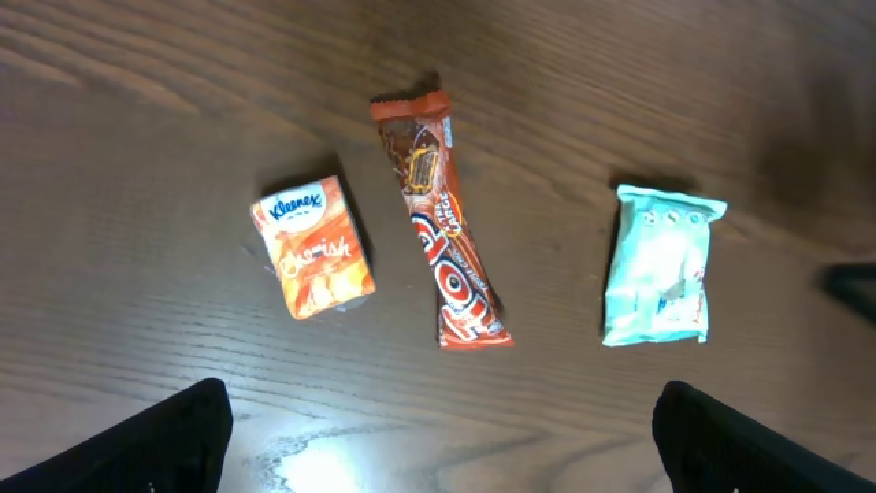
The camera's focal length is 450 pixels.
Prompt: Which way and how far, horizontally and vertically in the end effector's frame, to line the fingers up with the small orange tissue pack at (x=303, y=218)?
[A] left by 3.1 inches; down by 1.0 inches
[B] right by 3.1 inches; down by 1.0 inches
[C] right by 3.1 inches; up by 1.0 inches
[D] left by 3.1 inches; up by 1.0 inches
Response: A

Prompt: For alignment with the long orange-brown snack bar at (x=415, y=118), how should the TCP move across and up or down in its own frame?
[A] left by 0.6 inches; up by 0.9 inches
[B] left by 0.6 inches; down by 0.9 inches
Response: A

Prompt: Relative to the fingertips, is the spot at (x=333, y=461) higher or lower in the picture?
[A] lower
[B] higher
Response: A

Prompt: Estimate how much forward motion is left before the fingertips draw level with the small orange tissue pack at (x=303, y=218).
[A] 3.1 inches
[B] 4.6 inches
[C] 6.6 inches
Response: C

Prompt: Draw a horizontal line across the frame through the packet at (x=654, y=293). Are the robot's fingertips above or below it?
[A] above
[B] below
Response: B

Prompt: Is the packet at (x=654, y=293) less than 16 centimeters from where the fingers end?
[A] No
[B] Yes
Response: A

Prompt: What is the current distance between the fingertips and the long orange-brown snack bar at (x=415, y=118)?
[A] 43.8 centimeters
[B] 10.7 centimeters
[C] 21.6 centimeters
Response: C

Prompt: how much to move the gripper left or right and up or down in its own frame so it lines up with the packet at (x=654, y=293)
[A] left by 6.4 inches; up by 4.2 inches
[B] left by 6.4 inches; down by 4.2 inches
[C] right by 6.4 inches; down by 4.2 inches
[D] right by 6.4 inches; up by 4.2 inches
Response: C

